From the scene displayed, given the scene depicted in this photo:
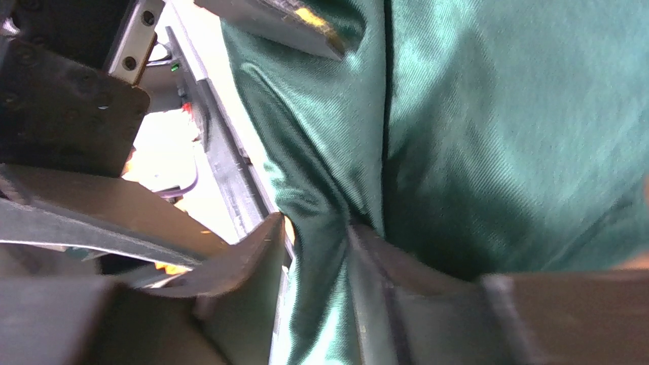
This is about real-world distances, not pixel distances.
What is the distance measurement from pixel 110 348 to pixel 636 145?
9.4 centimetres

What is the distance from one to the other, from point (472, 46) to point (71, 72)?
0.135 metres

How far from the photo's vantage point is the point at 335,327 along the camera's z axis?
0.143 meters

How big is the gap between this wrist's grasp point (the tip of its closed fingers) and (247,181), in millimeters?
191

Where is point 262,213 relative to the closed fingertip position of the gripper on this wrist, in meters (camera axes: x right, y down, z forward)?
(-0.054, 0.013, 0.159)

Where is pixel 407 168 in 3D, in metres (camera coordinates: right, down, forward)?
(0.032, -0.005, 0.120)

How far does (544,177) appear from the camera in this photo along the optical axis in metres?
0.082

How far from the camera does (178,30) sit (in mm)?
428

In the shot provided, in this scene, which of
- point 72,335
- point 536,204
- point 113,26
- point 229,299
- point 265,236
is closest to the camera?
point 72,335

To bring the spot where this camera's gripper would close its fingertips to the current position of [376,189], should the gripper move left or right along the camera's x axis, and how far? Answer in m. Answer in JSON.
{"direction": "right", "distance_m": 0.022}

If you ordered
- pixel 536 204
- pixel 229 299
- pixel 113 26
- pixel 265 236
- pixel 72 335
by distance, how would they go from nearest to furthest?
pixel 72 335 → pixel 229 299 → pixel 536 204 → pixel 265 236 → pixel 113 26

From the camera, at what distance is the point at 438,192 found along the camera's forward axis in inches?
4.39

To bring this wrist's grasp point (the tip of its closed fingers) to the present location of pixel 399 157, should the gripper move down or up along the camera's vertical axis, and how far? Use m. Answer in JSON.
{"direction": "up", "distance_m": 0.026}

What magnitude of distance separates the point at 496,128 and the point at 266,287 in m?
0.080

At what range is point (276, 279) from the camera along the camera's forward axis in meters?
0.116

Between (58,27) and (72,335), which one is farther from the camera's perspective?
(58,27)

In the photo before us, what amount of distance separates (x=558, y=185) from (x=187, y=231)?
0.361ft

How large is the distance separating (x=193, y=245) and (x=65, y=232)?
0.114ft

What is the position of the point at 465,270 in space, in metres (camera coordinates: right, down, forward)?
(0.049, 0.030, 0.109)

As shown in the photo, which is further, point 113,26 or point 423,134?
point 113,26

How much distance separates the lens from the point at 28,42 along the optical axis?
113mm

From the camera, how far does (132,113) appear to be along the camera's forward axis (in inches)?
5.45

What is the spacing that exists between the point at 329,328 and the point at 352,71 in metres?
0.108

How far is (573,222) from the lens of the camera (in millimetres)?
78

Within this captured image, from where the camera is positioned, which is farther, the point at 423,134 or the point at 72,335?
the point at 423,134

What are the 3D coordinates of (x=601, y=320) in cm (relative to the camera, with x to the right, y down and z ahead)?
(2.7, 1.3, 3.1)

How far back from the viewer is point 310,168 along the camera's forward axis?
0.133 metres
